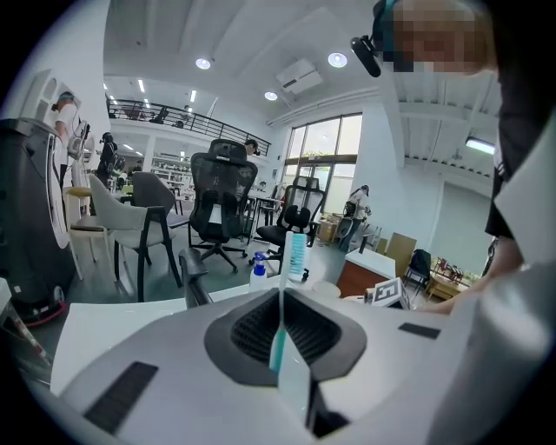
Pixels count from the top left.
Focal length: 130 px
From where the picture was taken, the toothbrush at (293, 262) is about 0.10 m away.
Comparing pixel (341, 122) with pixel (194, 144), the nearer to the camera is pixel (341, 122).
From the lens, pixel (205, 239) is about 1.02 m away.
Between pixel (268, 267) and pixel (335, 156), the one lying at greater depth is pixel (335, 156).
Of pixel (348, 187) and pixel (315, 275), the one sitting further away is pixel (348, 187).
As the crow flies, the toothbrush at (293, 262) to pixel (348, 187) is 4.29 m.
